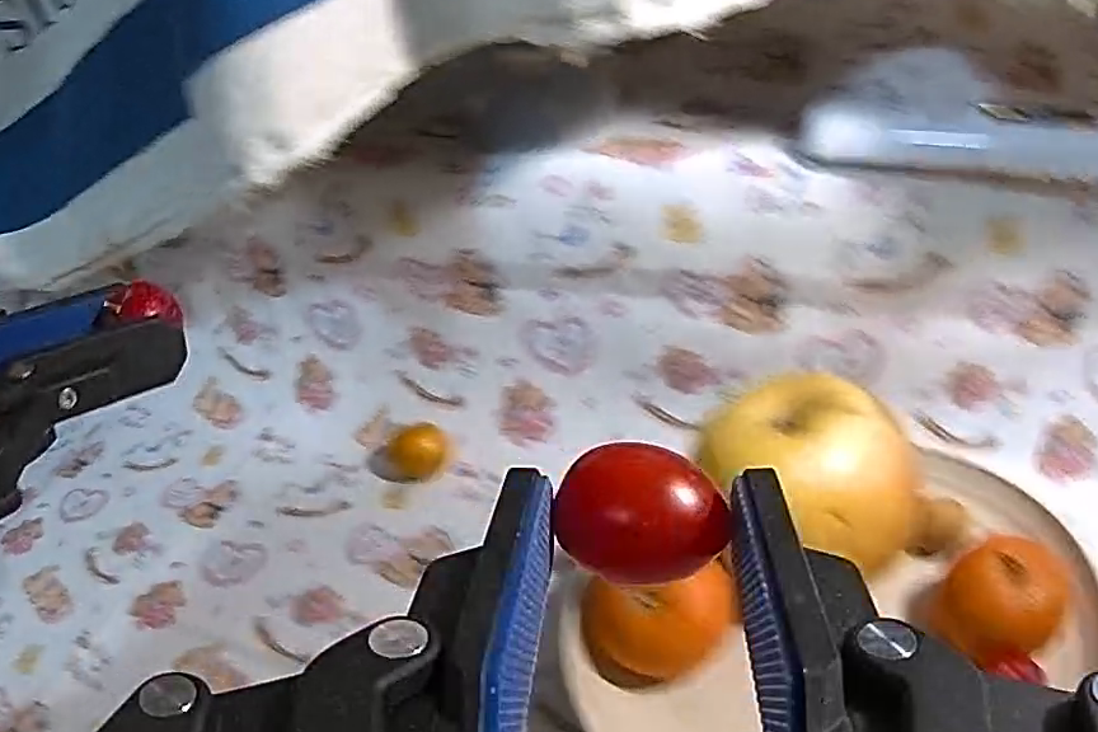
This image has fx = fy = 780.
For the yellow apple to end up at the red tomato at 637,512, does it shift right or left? Left
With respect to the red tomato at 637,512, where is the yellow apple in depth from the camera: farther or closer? Farther
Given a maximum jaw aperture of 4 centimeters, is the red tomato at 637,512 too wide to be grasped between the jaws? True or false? False
